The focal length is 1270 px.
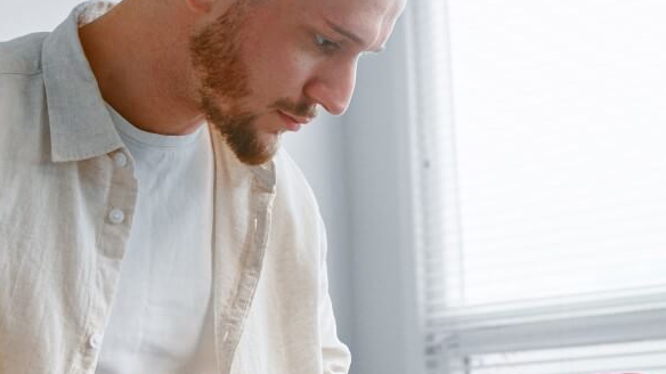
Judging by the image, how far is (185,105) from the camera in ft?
4.47

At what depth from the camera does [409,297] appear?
3.58m

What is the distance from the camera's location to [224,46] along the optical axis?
1.35 meters

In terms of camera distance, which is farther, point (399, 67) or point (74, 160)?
point (399, 67)

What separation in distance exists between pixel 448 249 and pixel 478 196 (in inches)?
6.9

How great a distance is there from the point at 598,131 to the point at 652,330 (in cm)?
52

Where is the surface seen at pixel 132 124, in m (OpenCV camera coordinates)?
(-0.22, -0.07, 1.37)

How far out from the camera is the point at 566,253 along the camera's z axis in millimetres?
3304

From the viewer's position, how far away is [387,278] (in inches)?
143

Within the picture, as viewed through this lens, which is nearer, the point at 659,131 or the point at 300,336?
the point at 300,336

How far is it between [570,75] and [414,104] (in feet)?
1.61

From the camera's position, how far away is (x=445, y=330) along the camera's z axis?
11.5 feet

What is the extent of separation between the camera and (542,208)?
3.36m

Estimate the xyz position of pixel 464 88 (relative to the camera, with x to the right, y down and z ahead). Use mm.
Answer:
(367, -277, 3583)

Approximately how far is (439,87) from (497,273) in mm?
565

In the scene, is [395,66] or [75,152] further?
[395,66]

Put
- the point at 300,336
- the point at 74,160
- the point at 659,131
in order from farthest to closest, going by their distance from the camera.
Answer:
the point at 659,131
the point at 300,336
the point at 74,160

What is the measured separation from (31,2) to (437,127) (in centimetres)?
118

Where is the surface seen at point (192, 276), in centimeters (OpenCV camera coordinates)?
(-15, 10, 136)

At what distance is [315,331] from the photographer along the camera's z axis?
1.48m

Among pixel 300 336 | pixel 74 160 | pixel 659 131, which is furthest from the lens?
pixel 659 131

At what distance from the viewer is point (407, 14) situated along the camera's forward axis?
368cm

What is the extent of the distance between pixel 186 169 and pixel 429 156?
7.37 ft
